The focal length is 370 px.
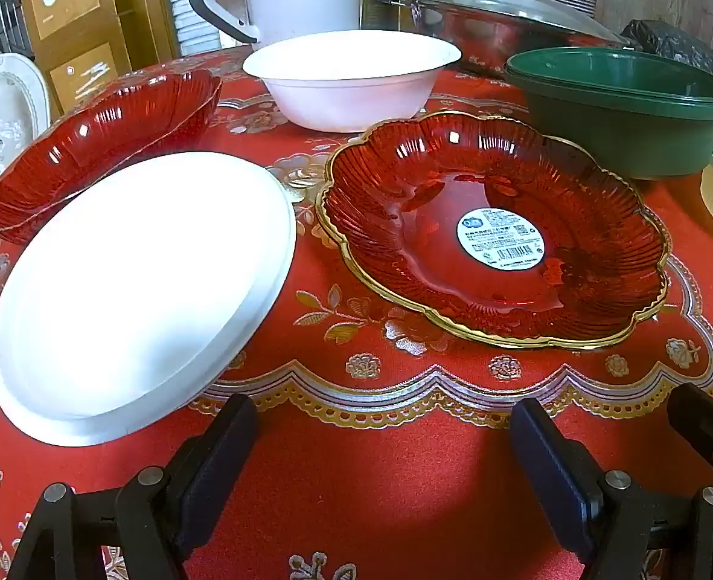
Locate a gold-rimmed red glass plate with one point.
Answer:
(497,229)

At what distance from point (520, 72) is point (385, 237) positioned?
0.144 metres

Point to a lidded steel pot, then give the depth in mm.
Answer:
[497,17], 249 mm

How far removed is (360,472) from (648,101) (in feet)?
0.696

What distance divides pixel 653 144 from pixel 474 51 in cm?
22.6

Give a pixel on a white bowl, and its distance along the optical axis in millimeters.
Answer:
[141, 289], 150 millimeters

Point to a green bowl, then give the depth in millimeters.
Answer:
(624, 108), 137 millimeters

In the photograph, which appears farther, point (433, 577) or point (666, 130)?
point (666, 130)

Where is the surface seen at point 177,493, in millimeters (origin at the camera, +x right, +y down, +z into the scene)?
(-40, 43, 66)

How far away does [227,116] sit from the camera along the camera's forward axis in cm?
28.4

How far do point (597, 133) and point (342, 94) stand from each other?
0.502ft

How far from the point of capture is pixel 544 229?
17.4 cm

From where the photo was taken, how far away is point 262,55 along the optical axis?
23.3 cm

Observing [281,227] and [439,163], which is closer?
[281,227]

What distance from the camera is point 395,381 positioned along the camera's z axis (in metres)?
0.129

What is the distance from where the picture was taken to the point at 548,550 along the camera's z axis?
0.085m

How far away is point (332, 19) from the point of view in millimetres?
328

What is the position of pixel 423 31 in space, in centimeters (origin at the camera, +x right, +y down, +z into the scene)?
(6.9, -29.2, 34.0)

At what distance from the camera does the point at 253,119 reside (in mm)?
273

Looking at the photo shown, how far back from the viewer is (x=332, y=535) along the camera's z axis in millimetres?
96

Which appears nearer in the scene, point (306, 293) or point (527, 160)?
point (306, 293)
